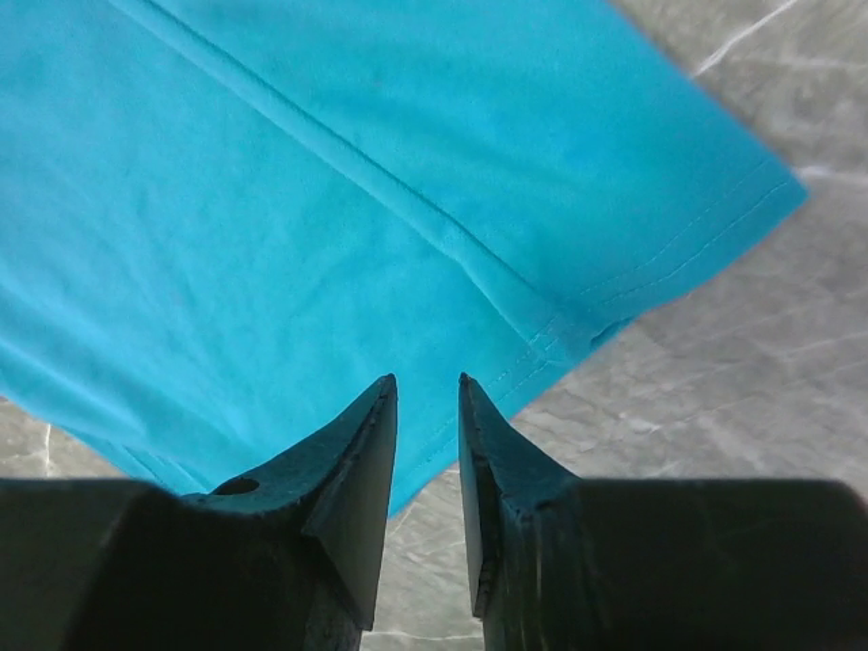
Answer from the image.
[request] Teleop check — nudging the hand 2 inches forward, would it still be short of the teal cloth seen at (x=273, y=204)?
[reply] yep
[request] Does the ray from the fingers go within 1 inch of the teal cloth?
[reply] nope
